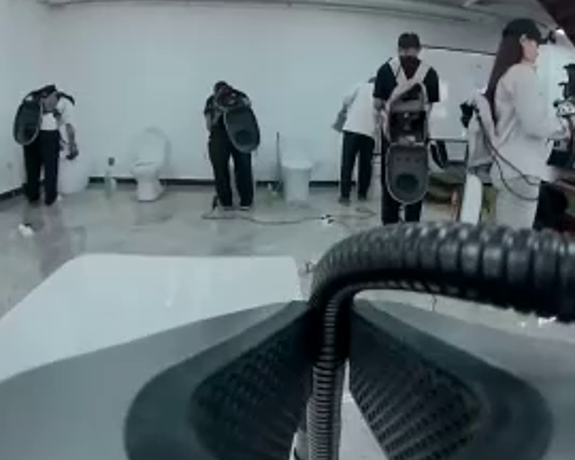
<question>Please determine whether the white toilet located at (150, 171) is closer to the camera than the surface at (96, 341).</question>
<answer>no</answer>
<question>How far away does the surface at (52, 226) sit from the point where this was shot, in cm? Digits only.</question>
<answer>268.2</answer>
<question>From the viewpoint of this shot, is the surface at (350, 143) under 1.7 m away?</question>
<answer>no</answer>
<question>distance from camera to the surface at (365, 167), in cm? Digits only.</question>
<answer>333.6</answer>
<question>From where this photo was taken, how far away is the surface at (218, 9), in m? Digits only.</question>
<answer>3.293</answer>
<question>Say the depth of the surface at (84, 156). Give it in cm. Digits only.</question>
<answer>370.2</answer>
